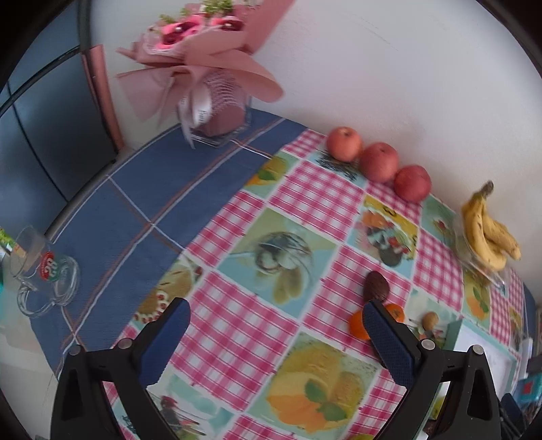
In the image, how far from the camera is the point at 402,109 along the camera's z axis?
0.29 metres

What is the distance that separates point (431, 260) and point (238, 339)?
12.25 inches

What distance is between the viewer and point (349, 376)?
189 mm

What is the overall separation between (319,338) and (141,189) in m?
0.36

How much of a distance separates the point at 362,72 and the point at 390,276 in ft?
1.23

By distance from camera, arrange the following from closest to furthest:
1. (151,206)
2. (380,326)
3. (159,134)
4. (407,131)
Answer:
1. (380,326)
2. (151,206)
3. (407,131)
4. (159,134)

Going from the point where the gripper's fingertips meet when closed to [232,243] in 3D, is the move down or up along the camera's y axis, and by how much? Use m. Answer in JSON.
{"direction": "up", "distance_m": 0.029}

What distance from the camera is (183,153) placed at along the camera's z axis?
35.3 cm

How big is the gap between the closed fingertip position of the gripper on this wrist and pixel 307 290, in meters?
0.12

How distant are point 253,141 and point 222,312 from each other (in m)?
0.32

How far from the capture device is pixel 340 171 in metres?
0.35

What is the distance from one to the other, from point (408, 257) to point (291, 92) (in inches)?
16.27

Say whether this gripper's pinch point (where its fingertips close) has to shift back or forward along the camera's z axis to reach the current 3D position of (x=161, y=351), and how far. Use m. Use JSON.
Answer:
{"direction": "back", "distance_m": 0.062}

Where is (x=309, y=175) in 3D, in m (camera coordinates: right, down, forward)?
(0.059, -0.106, 0.333)

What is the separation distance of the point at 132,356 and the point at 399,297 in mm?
293

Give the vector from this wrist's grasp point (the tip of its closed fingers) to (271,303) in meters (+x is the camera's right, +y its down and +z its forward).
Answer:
(-0.004, 0.040, 0.099)

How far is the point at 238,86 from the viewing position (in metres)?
0.26

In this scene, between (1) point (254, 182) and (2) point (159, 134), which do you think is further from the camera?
(2) point (159, 134)

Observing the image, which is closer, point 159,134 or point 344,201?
point 344,201

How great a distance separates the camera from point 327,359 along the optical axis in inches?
7.86

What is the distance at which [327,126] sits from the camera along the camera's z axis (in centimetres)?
40.7

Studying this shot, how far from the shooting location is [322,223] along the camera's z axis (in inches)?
11.30

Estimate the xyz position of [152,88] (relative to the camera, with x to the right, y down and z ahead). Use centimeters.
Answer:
(-19.2, -23.6, 22.1)

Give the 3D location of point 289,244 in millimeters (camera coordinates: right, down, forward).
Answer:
(19, 8, 269)

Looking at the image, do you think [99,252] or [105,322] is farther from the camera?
[99,252]

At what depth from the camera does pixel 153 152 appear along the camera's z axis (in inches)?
13.93

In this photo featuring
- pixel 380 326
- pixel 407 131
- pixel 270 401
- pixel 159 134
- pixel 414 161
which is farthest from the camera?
pixel 159 134
